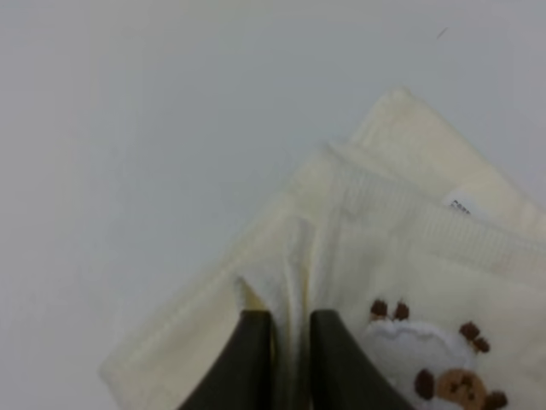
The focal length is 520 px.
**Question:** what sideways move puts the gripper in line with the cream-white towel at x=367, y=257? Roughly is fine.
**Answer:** Right: 0.03 m.

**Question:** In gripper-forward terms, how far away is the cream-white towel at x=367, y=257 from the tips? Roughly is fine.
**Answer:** Roughly 0.05 m.

